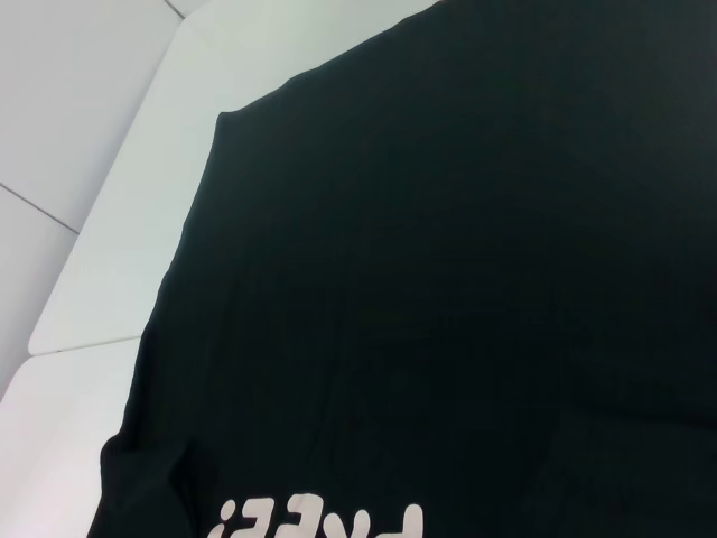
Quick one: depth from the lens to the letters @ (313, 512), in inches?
Approximately 16.3 inches.
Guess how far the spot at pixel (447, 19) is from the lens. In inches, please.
Approximately 23.9 inches.
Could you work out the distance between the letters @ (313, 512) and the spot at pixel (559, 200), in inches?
Approximately 9.6 inches.
